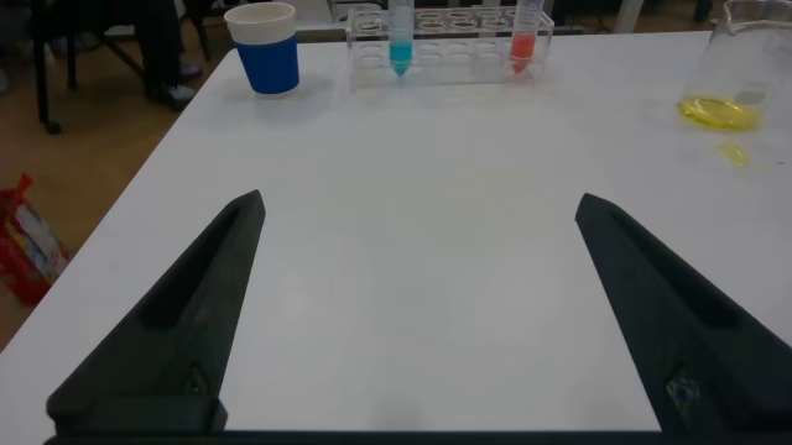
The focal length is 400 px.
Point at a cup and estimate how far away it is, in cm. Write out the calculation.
Position in the image: (262, 25)
Edges: (237, 51), (296, 47)
Span in pixels = √((296 − 237)² + (51 − 47)²) = 59 px
Physical span ≈ 6.5 cm
Distance from the camera = focal length × physical span / span in pixels = 400 × 6.5 / 59 = 44.1 cm
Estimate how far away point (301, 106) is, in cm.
46.6
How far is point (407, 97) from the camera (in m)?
0.48
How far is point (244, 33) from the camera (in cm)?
42.3
